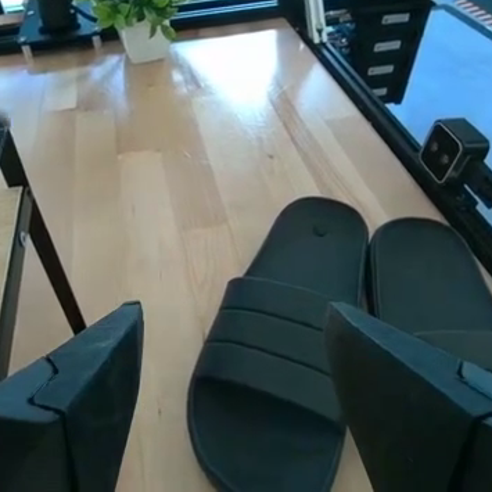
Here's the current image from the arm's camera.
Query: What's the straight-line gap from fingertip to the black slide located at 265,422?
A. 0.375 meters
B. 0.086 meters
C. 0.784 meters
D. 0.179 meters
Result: D.
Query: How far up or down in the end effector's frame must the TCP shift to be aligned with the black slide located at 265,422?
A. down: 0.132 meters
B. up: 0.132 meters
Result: A.
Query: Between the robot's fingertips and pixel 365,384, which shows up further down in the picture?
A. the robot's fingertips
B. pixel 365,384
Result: B.
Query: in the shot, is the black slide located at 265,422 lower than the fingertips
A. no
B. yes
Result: B.
